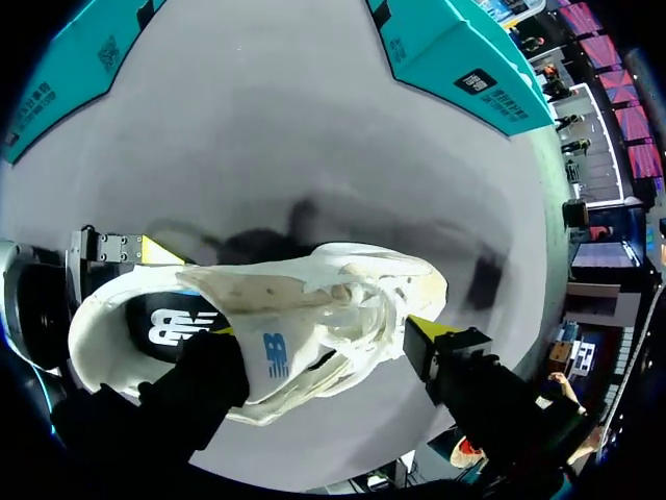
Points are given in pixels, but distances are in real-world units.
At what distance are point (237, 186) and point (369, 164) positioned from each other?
0.435 ft

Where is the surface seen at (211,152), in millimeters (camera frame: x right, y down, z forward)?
(-112, -78, 163)

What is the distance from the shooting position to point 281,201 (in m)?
0.186

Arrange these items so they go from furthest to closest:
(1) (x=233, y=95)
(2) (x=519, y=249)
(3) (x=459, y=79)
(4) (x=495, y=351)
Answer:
(2) (x=519, y=249) > (4) (x=495, y=351) > (3) (x=459, y=79) > (1) (x=233, y=95)

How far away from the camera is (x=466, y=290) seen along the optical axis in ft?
0.892

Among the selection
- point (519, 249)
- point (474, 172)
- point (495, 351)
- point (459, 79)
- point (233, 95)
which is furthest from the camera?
point (519, 249)

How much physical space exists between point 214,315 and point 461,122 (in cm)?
41.4

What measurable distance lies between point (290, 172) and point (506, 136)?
503 millimetres

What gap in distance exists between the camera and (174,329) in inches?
4.55

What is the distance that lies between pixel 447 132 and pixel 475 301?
0.844 feet

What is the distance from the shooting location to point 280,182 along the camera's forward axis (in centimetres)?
18.6

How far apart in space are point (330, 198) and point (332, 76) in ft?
0.500

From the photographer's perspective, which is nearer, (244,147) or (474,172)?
(244,147)

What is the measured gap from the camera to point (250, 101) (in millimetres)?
175

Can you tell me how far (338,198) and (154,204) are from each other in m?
0.174

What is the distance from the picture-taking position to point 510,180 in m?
0.345

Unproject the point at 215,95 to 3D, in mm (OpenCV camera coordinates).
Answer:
(-122, -145, 161)

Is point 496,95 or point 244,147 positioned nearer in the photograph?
point 244,147

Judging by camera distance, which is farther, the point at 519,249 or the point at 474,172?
the point at 519,249

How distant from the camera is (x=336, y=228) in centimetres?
20.4

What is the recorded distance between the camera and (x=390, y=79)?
0.238 meters

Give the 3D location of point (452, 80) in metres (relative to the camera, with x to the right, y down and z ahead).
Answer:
(0.165, -0.229, 0.224)

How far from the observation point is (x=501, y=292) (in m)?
0.314
